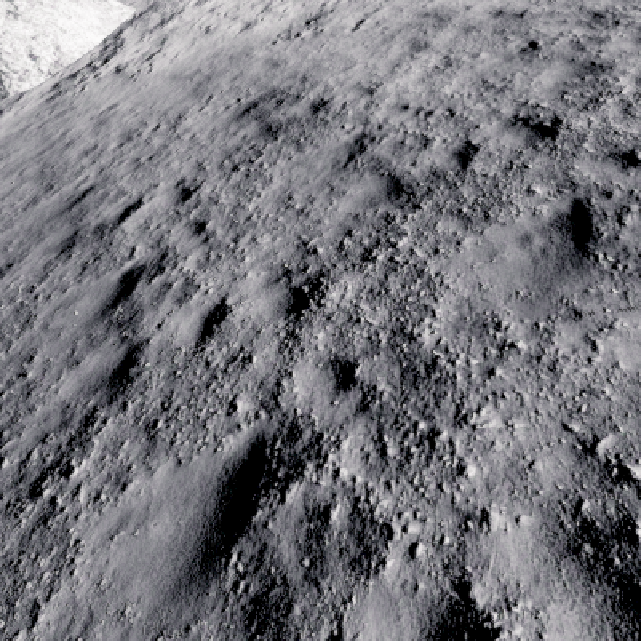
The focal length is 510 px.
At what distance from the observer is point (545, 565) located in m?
3.21

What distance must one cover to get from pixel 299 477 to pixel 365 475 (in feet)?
1.79

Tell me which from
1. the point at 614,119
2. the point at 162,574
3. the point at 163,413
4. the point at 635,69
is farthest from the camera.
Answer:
the point at 635,69

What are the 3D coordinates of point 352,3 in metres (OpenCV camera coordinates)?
(1.00, -9.93, 15.02)

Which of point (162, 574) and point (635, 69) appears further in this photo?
point (635, 69)

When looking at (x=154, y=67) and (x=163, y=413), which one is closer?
(x=163, y=413)

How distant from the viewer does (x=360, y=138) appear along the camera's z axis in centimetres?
830

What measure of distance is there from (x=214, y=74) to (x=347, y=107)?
5.95 m

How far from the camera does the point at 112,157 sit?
37.0 feet

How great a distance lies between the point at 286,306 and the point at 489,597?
3479 mm

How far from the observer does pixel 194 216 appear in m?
8.15

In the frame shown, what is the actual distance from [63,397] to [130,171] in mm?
5921

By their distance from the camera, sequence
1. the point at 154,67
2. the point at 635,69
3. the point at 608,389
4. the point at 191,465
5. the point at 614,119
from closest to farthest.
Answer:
1. the point at 608,389
2. the point at 191,465
3. the point at 614,119
4. the point at 635,69
5. the point at 154,67

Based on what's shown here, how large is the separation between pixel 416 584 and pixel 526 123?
613cm

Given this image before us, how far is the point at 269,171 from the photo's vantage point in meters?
8.46

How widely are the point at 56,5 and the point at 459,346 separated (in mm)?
21088

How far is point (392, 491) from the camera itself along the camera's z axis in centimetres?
389

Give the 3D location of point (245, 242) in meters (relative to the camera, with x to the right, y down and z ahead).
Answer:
(-1.05, -1.13, 7.14)

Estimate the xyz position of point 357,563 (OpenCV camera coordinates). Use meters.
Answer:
(0.25, 1.61, 3.63)

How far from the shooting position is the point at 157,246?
7813 mm

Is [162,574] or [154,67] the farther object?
[154,67]

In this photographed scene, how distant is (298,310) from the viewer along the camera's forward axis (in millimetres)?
5704

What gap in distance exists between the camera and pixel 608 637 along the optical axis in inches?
113
